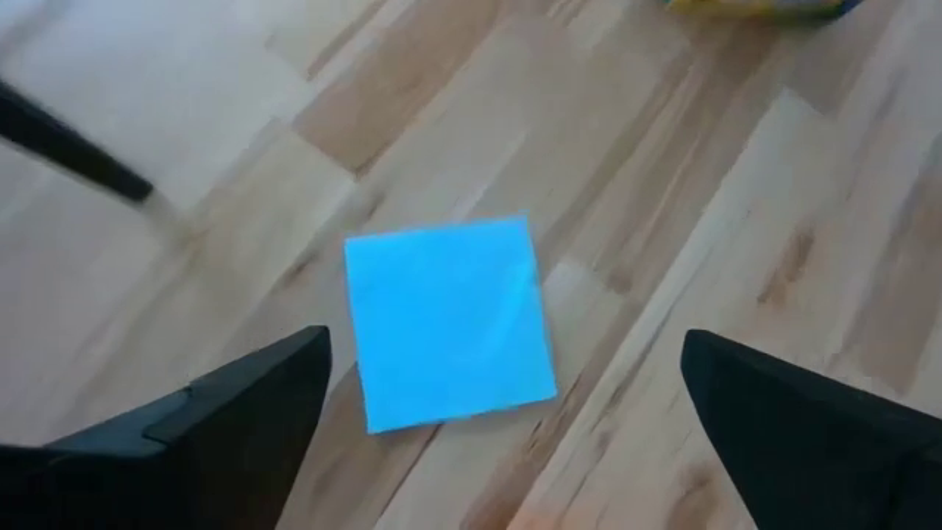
required jaw opening for the blue notepad: 7.6 centimeters
the table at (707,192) depth: 22.4 centimeters
the blue notepad z-depth: 19.1 centimeters
